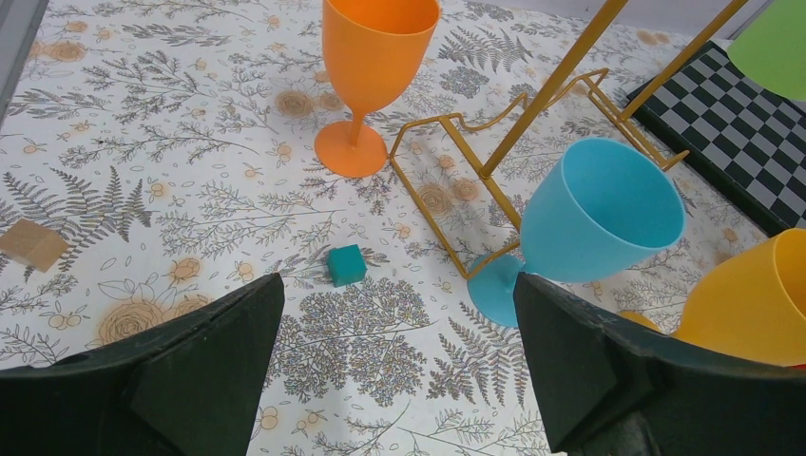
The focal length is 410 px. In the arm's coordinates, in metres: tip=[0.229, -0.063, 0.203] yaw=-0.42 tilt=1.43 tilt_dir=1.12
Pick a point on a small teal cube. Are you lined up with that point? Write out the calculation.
Small teal cube: pixel (345, 258)
Going straight down, the gripper lands at: (340, 386)
Error right in the image ≈ -0.007 m
Error up in the image ≈ 0.095 m
Image right, in the arm's axes = (cos(yaw), sin(yaw)) = (cos(-0.42), sin(-0.42)) = (0.913, -0.408)
Image up, in the arm's axes = (-sin(yaw), cos(yaw)) = (0.408, 0.913)
Move = error right × image right + error up × image up = -0.007 × (0.913, -0.408) + 0.095 × (0.408, 0.913) = (0.032, 0.090) m
New position = tip + move = (0.229, -0.063) + (0.032, 0.090) = (0.261, 0.027) m
Distance to move = √(0.032² + 0.090²) = 0.096 m
Lined up (within 0.02 m)? 0.096 ≥ 0.02, so no
